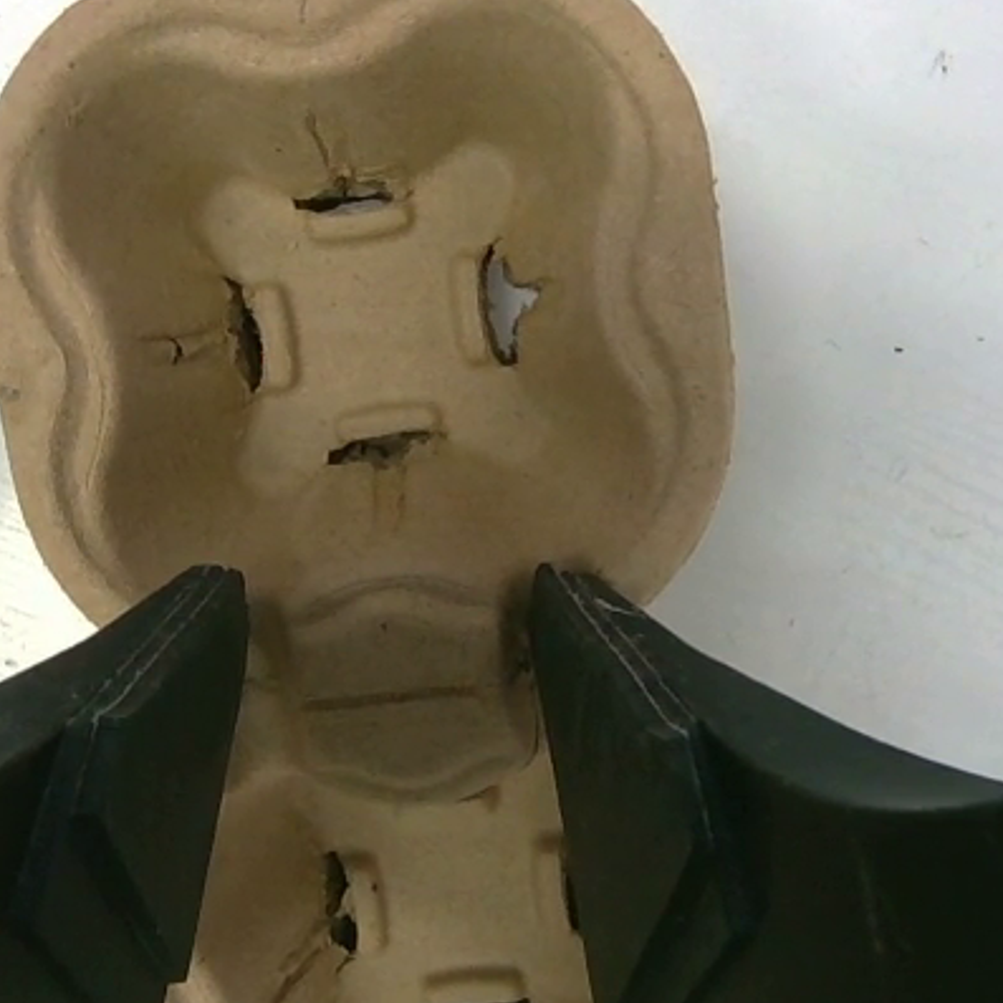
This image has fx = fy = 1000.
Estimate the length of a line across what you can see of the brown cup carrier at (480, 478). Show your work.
True span ≈ 9.7 cm
Opposite edges: (33, 534), (730, 447)
Apparent span = √((730 − 33)² + (534 − 447)²) = 702 px
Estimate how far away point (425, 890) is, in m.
0.178
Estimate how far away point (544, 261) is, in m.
0.145
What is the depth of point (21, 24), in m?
0.207
